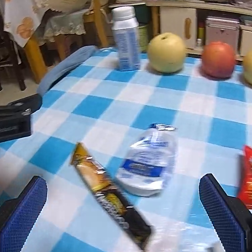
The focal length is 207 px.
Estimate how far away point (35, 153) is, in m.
0.279
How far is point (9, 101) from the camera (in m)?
1.346
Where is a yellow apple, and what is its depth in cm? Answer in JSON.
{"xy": [165, 53], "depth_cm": 37.0}
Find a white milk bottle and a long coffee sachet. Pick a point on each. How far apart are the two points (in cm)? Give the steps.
White milk bottle: at (126, 37), depth ≈ 38.2 cm
Long coffee sachet: at (111, 198), depth ≈ 20.1 cm
Gap across the image ≈ 24.4 cm
Depth gap = 38.2 - 20.1 = 18.1 cm
Distance = sqrt(gap across the image^2 + depth gap^2) = sqrt(24.4^2 + 18.1^2) = 30.4 cm
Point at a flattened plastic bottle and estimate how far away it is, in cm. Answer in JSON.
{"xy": [148, 159], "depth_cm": 22.2}
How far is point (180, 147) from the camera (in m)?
0.257
